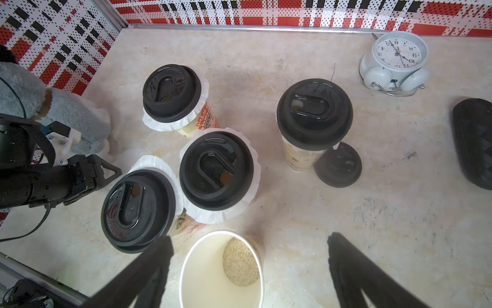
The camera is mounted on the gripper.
Nearest to the fingers out of the black lid seen at (315, 113) and the white alarm clock seen at (392, 71)? the black lid
Looking down from my wrist, is the uncovered cup seen at (207, 290) off to my left? Write 1 for yes and 0 for no. 1
the depth at the uncovered cup seen at (207, 290)? Measure in centimeters. 21.4 centimetres
